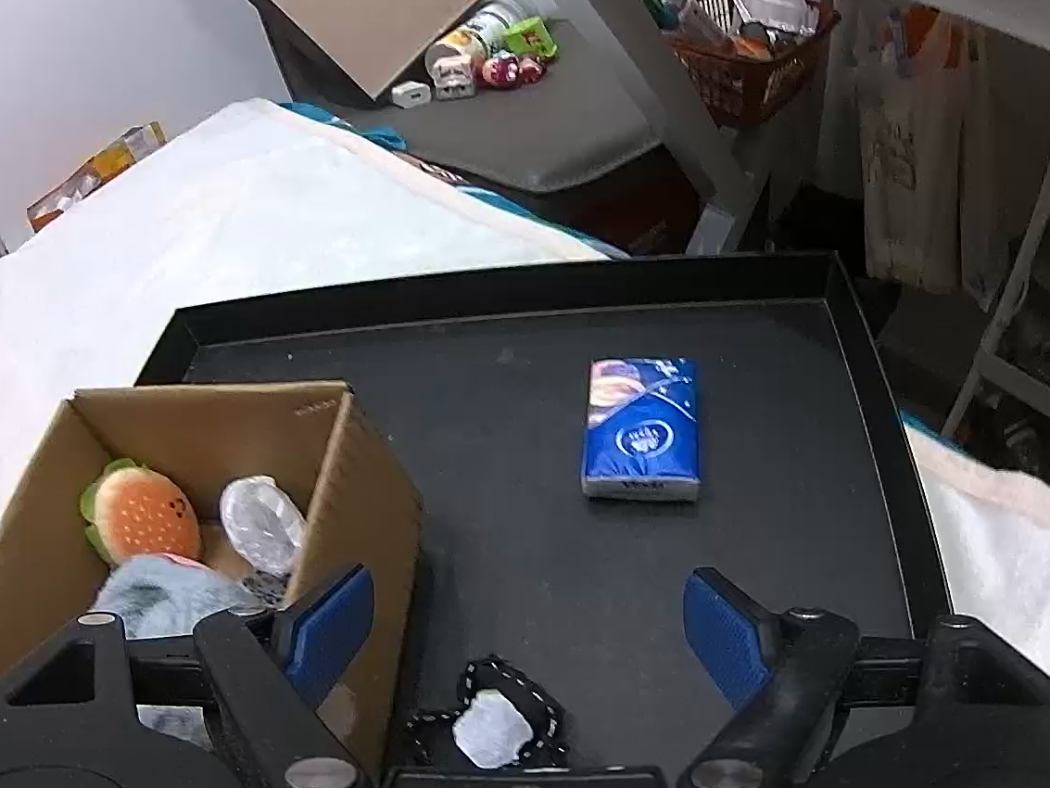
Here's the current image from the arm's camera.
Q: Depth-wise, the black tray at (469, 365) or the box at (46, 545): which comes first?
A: That's the box.
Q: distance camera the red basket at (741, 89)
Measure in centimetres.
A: Depth: 52.4 cm.
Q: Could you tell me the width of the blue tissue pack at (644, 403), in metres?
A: Around 0.049 m, I'd say.
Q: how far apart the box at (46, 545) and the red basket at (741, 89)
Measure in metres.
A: They're about 0.583 m apart.
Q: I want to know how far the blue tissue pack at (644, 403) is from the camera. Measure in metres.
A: Approximately 0.311 m.
